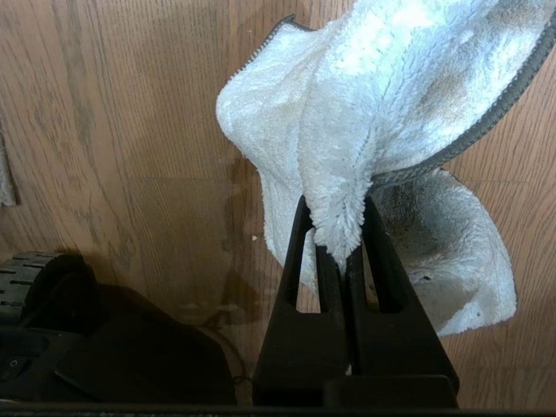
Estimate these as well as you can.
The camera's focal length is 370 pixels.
Camera distance of point (27,86)?

44.4 cm

Give me the range from the camera to point (229,359).

57.9 cm

Which one's further back, point (194,282) or point (538,128)?

point (194,282)

How far is point (27,121) from me, looking through this camera?

46.0 cm

Give me the direct distance from point (27,86) to point (229,359).

44.8 cm

Tell me the distance between point (14,136) and point (194,282).

28.2 cm

